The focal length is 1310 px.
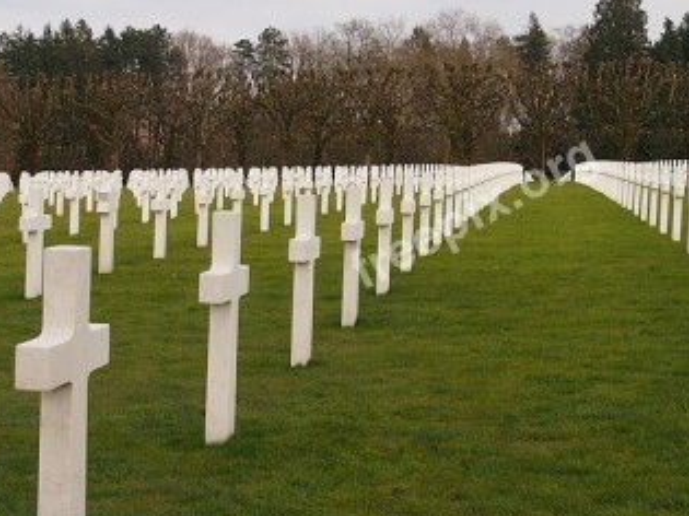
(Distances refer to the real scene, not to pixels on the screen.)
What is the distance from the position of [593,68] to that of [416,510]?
66600 millimetres

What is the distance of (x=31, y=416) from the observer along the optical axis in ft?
26.1

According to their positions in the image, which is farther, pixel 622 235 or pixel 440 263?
pixel 622 235

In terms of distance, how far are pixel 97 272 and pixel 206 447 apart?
9.74 metres

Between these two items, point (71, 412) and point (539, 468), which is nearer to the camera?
point (71, 412)

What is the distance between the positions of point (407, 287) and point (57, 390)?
381 inches

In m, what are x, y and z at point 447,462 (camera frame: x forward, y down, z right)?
(6.40, 1.01, 0.51)

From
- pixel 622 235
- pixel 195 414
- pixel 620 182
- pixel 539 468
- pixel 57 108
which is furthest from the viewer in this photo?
pixel 57 108

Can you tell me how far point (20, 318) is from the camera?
1241cm

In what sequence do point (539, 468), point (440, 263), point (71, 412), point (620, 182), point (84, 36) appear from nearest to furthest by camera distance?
1. point (71, 412)
2. point (539, 468)
3. point (440, 263)
4. point (620, 182)
5. point (84, 36)

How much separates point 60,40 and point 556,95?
30514 mm

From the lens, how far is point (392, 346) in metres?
10.2

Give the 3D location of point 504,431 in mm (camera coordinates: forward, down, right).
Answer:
(7014, 942, 862)

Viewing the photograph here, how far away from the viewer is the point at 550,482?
5.93 metres

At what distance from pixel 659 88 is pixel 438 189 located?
46.2m

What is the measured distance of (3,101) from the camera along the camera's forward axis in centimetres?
5096

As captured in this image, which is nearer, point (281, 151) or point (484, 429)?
point (484, 429)

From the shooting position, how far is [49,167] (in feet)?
187

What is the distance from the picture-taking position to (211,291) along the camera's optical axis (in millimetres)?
6787

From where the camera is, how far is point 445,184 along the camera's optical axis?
2366 centimetres

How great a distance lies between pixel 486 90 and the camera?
191 feet

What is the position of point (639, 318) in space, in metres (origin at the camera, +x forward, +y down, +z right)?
(11.22, 0.53, 2.58)

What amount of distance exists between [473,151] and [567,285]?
4574 centimetres
